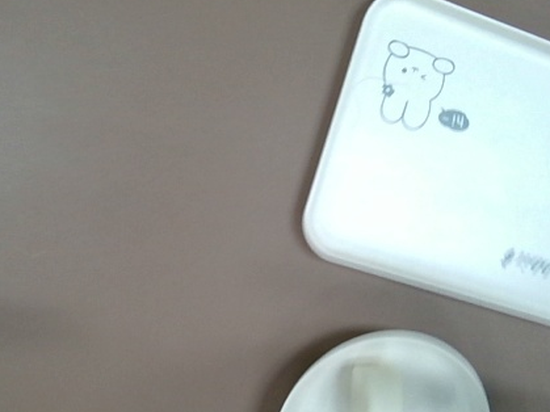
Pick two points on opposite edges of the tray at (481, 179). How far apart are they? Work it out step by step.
Physical size ≈ 22.5 cm
Opposite edges: (452, 296), (532, 36)
Size in the image = sqrt((532 - 452)^2 + (296 - 36)^2) = 272 px
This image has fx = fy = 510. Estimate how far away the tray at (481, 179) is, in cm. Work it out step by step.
Depth = focal length * physical size / size in the image = 510 * 22.5 / 272 = 42.2 cm
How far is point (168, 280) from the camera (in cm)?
41.8
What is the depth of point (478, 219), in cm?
43.8
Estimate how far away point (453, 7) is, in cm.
39.6
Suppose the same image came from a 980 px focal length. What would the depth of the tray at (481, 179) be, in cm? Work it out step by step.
Depth = focal length * physical size / size in the image = 980 * 22.5 / 272 = 81.1 cm
